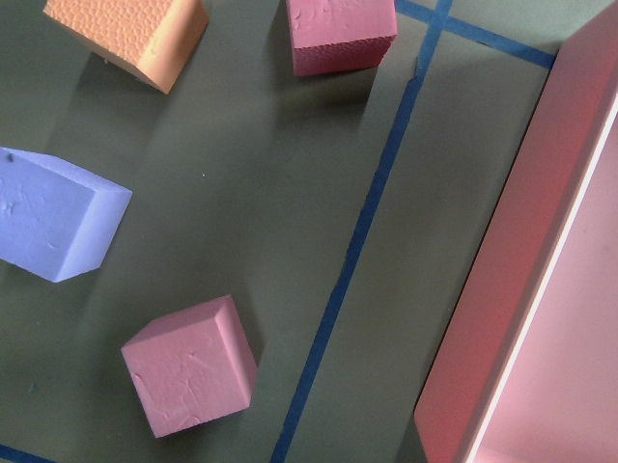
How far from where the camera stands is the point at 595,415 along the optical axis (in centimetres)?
33.0

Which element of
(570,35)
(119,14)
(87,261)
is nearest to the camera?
(119,14)

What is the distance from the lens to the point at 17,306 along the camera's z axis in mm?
317

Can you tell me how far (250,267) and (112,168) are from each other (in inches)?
4.68

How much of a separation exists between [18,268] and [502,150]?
35.3cm

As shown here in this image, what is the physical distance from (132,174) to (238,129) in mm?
80

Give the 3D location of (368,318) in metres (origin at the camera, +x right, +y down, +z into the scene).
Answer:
(0.042, 0.064, 0.323)

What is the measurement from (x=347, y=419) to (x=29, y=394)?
231mm

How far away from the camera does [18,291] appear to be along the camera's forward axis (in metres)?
0.316

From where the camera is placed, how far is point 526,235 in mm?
256

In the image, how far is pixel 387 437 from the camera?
12.97 inches

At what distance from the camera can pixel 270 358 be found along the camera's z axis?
32.4 centimetres

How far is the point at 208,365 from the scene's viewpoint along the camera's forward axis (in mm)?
264

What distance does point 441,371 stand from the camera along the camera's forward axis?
306 mm

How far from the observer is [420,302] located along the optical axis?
0.324m

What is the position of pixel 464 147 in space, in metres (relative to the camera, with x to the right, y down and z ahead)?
(0.110, -0.059, 0.317)

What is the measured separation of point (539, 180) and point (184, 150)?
0.231m

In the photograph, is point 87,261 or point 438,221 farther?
point 438,221

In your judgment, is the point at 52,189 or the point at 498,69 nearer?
the point at 52,189

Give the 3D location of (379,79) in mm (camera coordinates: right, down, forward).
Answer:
(48, -106, 313)

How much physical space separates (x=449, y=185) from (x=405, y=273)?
0.231ft

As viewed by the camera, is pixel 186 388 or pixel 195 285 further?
pixel 195 285

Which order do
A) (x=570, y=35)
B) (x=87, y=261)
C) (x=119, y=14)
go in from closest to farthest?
1. (x=119, y=14)
2. (x=87, y=261)
3. (x=570, y=35)
